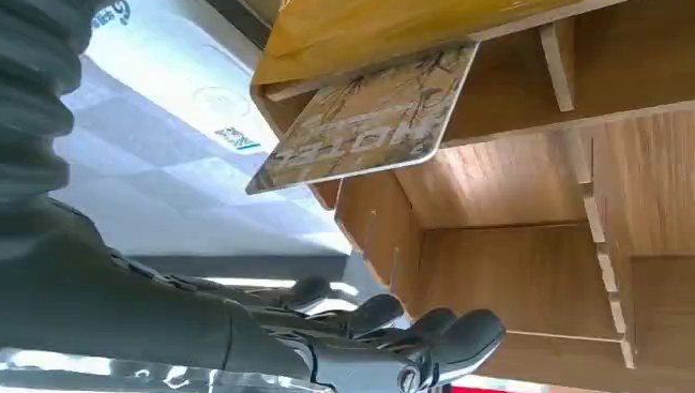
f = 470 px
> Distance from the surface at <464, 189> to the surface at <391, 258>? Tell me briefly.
It comes to 0.050 m.
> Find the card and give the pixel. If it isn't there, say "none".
<366, 117>
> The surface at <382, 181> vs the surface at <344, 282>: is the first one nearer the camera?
yes
